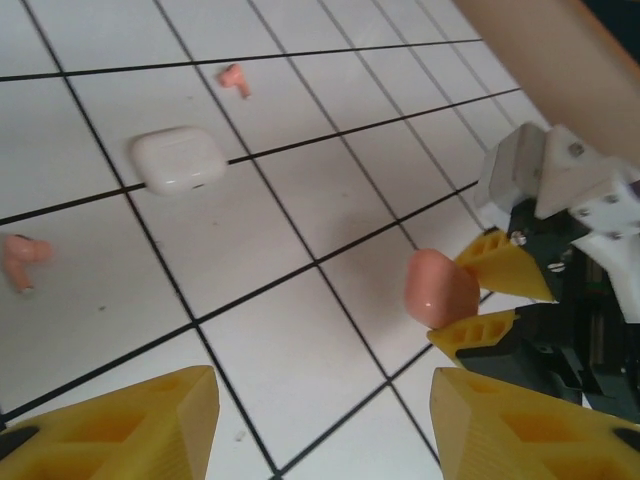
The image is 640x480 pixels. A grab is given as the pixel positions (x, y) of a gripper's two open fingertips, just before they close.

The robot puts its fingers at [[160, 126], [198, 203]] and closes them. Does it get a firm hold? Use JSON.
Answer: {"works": true}

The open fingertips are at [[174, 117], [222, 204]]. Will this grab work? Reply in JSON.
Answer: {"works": true}

